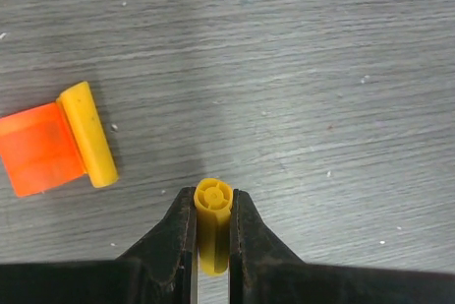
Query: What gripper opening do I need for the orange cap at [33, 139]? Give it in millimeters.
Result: ~27 millimeters
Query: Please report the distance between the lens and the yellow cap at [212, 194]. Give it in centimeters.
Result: ~12.7 centimeters
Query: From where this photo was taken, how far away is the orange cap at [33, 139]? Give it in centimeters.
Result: ~14.4 centimeters
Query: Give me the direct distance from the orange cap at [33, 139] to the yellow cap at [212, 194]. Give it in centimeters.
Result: ~7.2 centimeters
